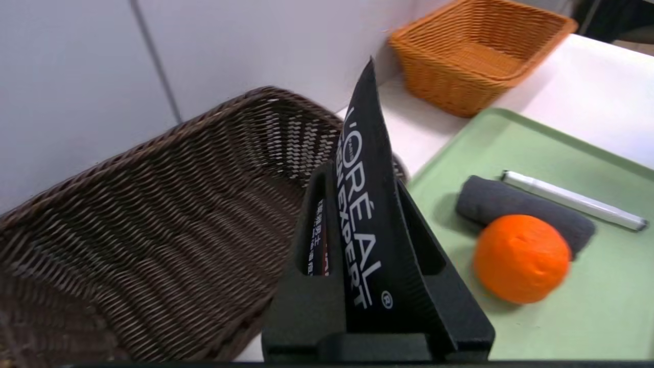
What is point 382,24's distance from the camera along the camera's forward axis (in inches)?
17.93

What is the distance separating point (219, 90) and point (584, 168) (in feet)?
1.523

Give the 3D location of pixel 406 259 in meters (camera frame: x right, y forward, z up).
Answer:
(0.018, 0.073, -0.016)

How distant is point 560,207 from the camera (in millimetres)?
323

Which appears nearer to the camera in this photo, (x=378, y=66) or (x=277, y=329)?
(x=277, y=329)

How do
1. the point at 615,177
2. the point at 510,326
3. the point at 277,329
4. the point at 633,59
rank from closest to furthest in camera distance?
the point at 277,329
the point at 510,326
the point at 615,177
the point at 633,59

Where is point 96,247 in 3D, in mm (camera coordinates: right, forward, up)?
(-204, 289, -55)

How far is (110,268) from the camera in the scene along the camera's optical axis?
305mm

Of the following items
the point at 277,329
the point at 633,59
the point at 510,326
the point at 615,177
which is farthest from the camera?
the point at 633,59

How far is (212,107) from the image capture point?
0.324 meters

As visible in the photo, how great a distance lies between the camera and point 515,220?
11.32 inches

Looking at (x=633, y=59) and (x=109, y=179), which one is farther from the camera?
(x=633, y=59)

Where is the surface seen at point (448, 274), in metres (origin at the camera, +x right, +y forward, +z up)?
(0.031, 0.082, -0.022)

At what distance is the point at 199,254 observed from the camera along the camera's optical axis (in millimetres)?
329

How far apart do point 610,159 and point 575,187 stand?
85 millimetres

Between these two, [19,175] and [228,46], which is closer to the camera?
[19,175]

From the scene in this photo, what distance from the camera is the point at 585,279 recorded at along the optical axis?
325 millimetres

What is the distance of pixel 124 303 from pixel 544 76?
0.714 m

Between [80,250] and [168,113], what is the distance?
13.9 cm

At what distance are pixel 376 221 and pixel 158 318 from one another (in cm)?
28.1

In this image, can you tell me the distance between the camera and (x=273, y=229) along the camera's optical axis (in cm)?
35.0

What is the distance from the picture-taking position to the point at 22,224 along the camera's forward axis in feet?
0.784

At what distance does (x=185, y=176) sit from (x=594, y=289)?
417mm
